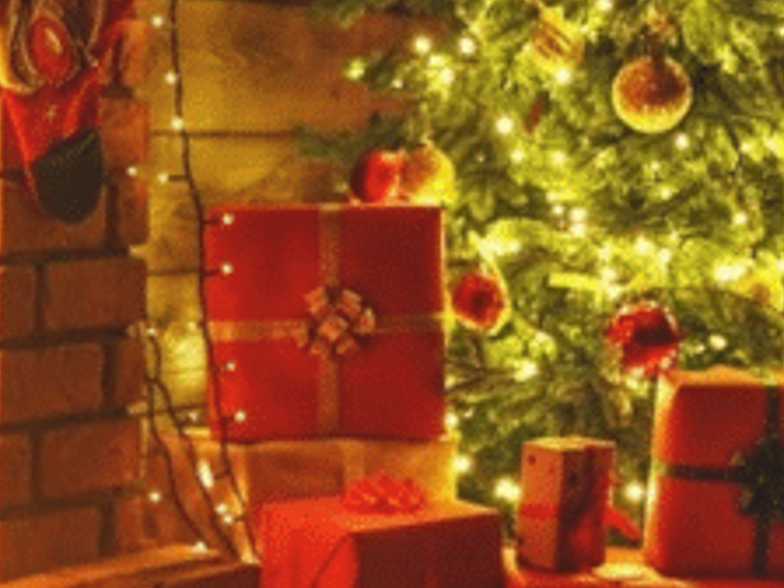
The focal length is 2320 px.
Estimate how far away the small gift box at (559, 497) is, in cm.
337.1
